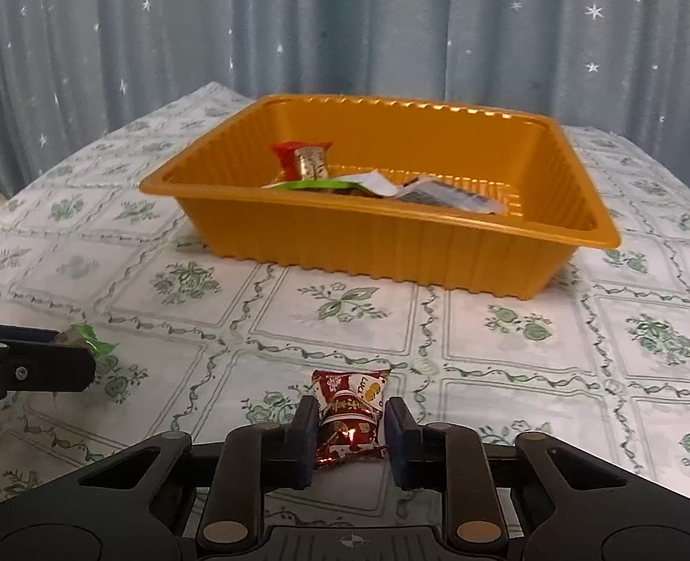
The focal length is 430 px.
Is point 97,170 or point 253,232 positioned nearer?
point 253,232

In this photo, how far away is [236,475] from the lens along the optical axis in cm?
7.1

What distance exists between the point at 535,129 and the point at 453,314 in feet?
0.690

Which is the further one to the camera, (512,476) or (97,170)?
(97,170)

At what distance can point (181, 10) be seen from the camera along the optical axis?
2.234 ft

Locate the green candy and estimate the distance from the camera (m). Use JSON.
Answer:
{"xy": [84, 338], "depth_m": 0.162}

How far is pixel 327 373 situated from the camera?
0.150m

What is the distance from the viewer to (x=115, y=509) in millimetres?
55

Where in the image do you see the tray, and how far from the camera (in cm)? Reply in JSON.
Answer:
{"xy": [382, 245], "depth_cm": 23.9}

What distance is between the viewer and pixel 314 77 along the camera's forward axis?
76.0 cm

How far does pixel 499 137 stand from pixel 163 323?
0.309 metres

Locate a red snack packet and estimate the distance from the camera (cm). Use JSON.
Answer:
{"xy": [351, 416], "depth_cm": 13.5}

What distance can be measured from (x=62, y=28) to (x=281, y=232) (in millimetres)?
967

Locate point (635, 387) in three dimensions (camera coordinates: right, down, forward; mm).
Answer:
(151, 54, 183)

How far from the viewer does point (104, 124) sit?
818mm

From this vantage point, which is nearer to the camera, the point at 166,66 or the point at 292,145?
the point at 292,145

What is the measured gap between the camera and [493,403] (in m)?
0.184

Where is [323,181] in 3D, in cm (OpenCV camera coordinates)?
(-1.5, -7.0, 29.9)

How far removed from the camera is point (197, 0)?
2.185 feet

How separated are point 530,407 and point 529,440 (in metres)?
0.111
